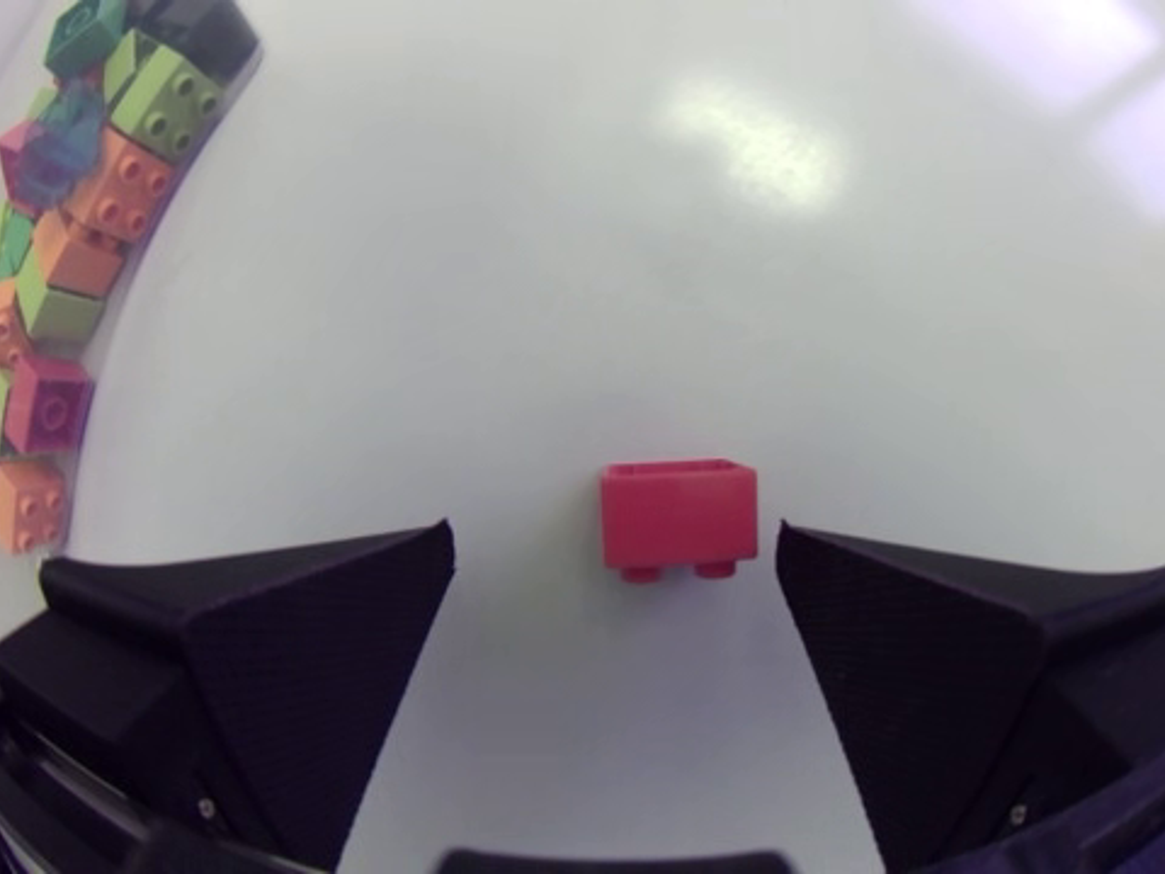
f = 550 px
The lone brick length? Answer in centimetres. No need to be exact. Just the number. -> 3
Give your best guess for how wide the lone brick is. Answer in centimetres. No need to be exact. Just the number. -> 2
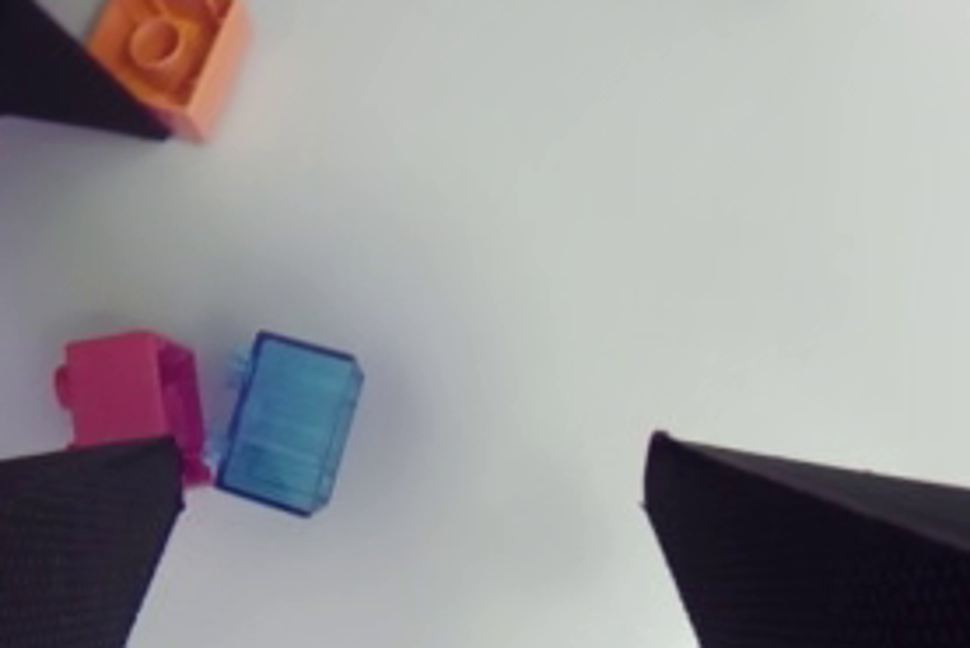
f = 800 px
The blue brick length? Answer in centimetres. No need to be exact. Just the number. -> 3
Give your best guess for how wide the blue brick is. Answer in centimetres. No need to be exact. Just the number. -> 2
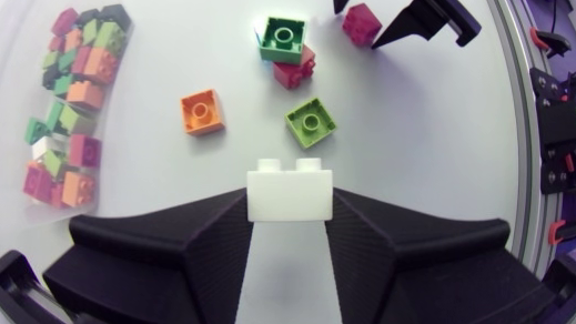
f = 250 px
The white brick length? Answer in centimetres. No need to be exact. Just the number. -> 3
